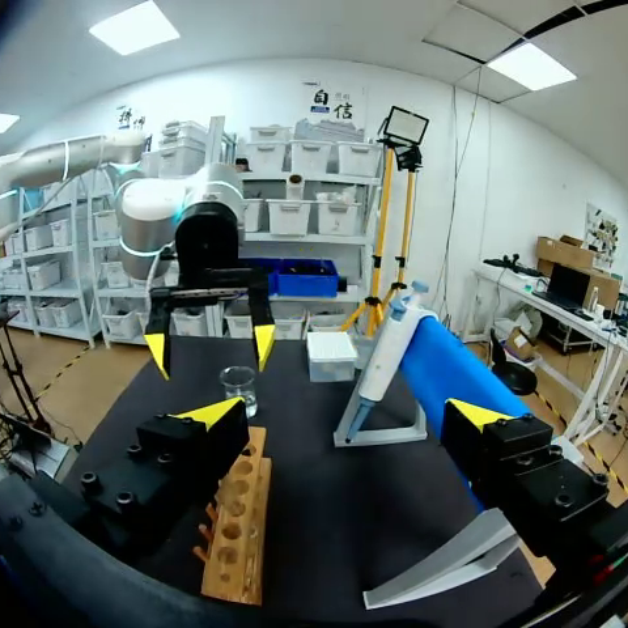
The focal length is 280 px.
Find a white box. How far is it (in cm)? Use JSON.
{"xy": [330, 349], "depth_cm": 61.6}
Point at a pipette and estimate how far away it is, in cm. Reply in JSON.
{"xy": [380, 359], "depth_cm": 29.1}
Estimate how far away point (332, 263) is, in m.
2.256
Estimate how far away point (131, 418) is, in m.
0.384
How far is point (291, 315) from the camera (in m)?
2.170
